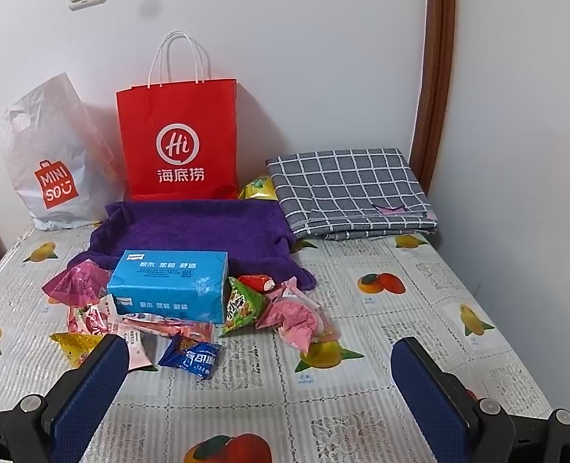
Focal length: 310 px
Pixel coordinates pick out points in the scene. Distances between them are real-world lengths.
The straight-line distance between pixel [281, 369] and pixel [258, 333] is 6.4 cm.
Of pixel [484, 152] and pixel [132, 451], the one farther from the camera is pixel [484, 152].
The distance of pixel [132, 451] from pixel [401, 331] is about 35.8 cm.
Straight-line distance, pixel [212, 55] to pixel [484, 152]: 61.5 cm.
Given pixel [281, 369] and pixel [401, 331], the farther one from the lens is pixel [401, 331].
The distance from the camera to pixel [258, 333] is 38.1 cm.
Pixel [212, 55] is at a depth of 57.8 cm.
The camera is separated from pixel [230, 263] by 45.2 cm.
